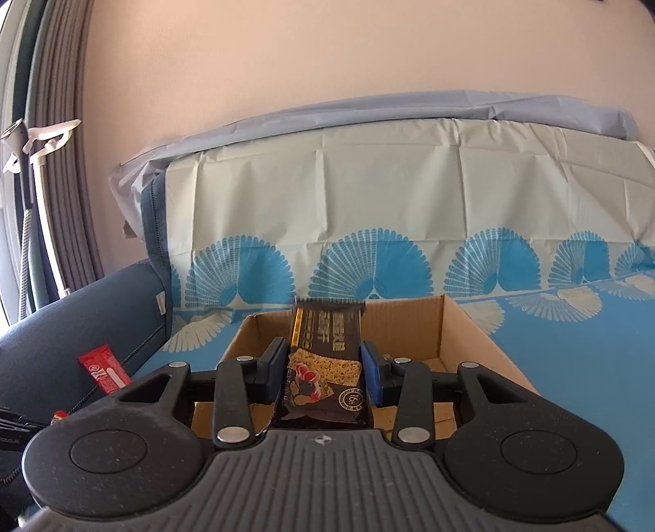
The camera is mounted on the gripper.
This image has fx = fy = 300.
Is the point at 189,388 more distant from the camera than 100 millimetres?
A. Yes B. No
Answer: B
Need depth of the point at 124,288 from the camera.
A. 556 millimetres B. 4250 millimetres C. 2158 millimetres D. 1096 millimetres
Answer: A
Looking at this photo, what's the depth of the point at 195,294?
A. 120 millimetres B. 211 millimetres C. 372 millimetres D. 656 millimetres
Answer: D
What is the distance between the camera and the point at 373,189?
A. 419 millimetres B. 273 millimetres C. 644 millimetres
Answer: C
